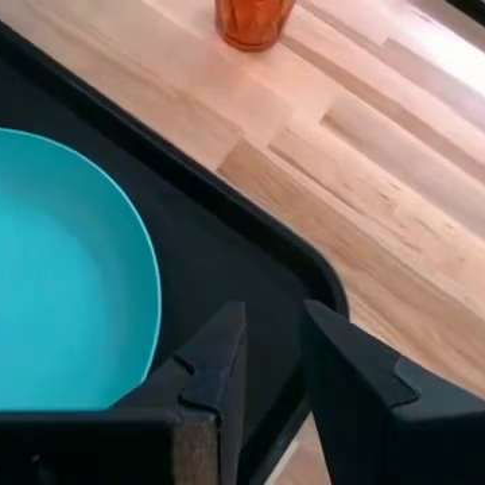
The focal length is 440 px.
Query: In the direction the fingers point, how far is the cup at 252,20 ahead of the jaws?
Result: About 29.3 cm along the axis.
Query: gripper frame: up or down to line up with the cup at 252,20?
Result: Shift up.
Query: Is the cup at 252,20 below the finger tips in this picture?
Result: No.
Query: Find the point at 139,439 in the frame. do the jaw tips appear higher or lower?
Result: The jaw tips are higher in the frame.
